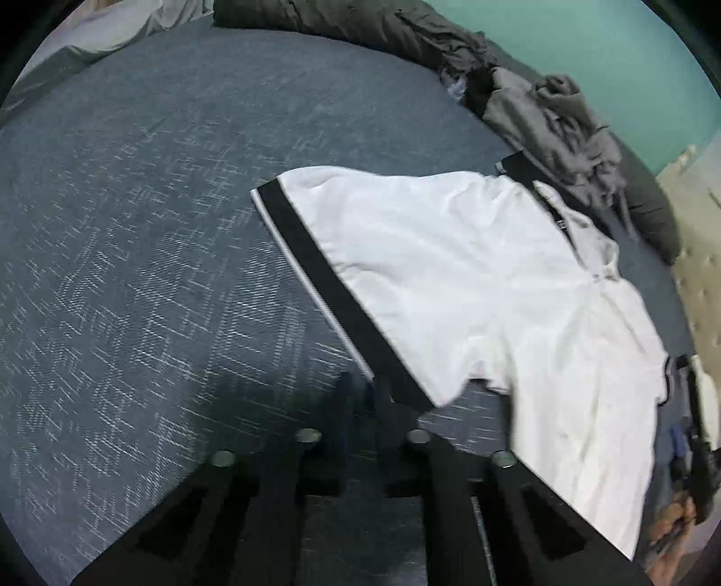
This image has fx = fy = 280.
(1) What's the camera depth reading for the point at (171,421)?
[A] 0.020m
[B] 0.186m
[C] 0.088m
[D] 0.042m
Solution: C
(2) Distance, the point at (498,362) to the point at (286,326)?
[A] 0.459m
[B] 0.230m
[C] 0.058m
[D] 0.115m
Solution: D
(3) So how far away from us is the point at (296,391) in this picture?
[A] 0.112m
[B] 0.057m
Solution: A
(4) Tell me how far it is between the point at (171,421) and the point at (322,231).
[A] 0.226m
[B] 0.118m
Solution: B
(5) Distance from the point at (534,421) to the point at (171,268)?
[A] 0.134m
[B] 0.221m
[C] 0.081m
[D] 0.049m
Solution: B
